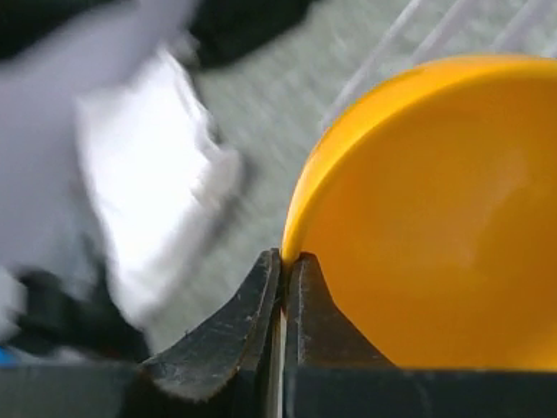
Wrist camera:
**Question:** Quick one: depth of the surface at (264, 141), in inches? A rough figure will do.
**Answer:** 24 in.

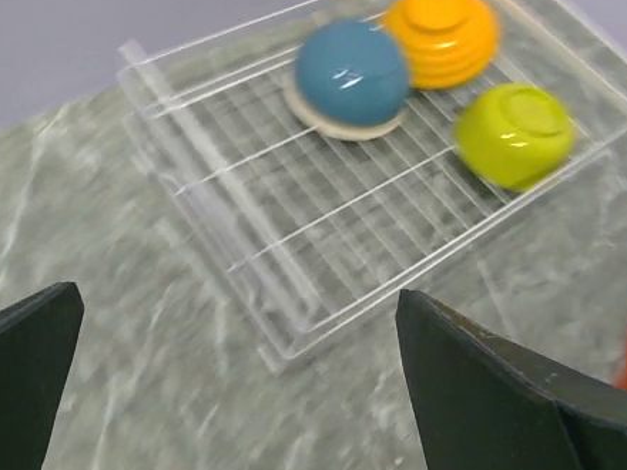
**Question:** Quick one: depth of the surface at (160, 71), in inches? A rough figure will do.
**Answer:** 23 in.

